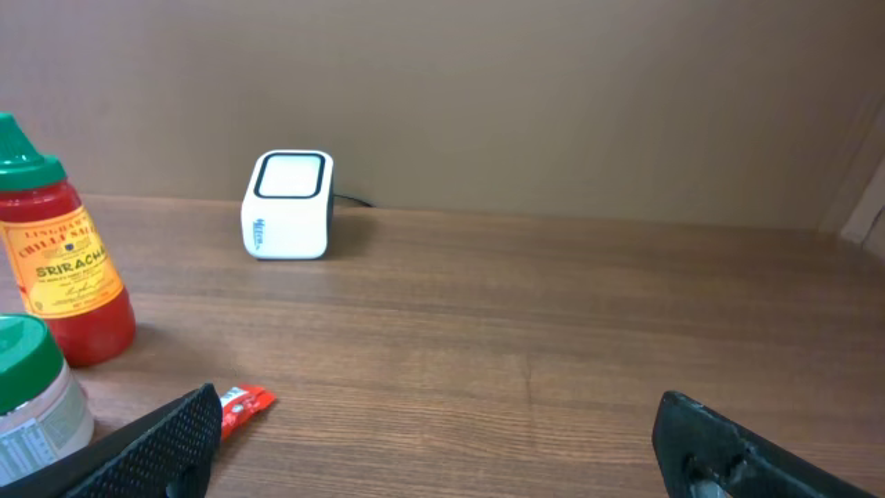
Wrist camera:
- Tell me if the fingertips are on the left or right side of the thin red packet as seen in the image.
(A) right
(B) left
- A
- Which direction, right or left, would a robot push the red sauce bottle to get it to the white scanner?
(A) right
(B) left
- A
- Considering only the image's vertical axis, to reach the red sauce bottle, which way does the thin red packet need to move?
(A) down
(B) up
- B
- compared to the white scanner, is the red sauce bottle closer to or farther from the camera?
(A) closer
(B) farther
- A
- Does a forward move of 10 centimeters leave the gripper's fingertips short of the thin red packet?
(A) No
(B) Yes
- B
